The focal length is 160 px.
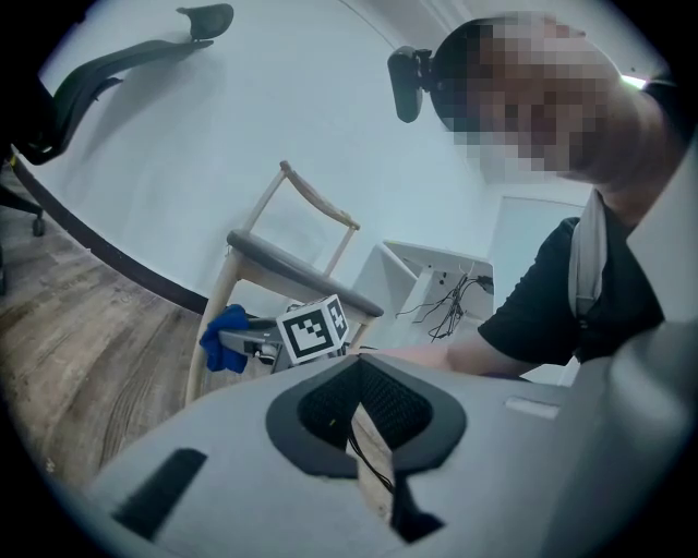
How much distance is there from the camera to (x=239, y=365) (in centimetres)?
21.4

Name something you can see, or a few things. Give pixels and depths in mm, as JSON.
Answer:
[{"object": "white desk", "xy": [425, 283], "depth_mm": 779}, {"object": "chair leg", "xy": [219, 293], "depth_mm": 212}]

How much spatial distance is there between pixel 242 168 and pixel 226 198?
141 millimetres

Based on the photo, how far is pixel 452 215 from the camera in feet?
4.488

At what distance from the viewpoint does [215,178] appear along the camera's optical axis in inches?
18.54

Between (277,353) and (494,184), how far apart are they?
2.900 metres

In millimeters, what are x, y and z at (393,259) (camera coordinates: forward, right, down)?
(1088, 274, -124)

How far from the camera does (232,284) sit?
0.218 meters

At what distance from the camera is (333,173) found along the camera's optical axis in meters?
0.722

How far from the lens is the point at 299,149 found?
60.7cm

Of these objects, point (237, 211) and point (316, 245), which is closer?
point (237, 211)

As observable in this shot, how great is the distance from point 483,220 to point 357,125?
186.1cm

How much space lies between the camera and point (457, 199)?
1.376 metres

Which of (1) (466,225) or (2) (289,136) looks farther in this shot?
(1) (466,225)

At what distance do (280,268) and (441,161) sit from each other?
1590 mm

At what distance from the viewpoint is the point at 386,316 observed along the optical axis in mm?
1201

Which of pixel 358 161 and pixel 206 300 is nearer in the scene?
pixel 206 300

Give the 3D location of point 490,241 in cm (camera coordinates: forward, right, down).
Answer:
(153.3, 157.0, -42.1)
